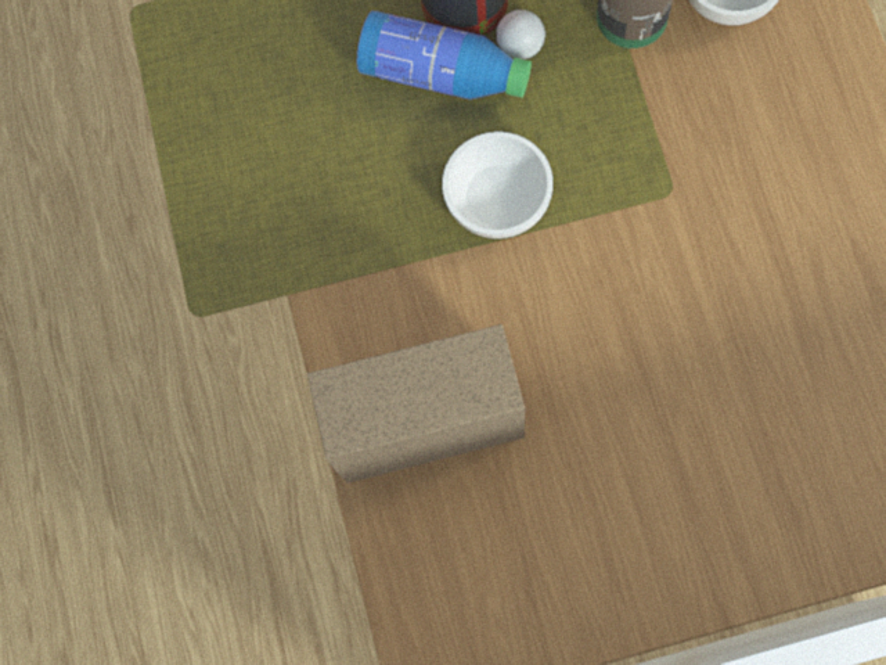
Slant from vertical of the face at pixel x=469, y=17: 0 degrees
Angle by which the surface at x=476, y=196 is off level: 0 degrees
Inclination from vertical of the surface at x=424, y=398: 90 degrees
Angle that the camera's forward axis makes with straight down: 16 degrees
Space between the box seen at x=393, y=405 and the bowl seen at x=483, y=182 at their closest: 9.6 cm
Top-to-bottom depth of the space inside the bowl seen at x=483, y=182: 2.7 cm
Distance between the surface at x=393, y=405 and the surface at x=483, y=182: 24.3 cm
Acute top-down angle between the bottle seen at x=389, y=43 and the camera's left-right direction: 16 degrees
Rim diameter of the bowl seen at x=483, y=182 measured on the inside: 7.9 cm
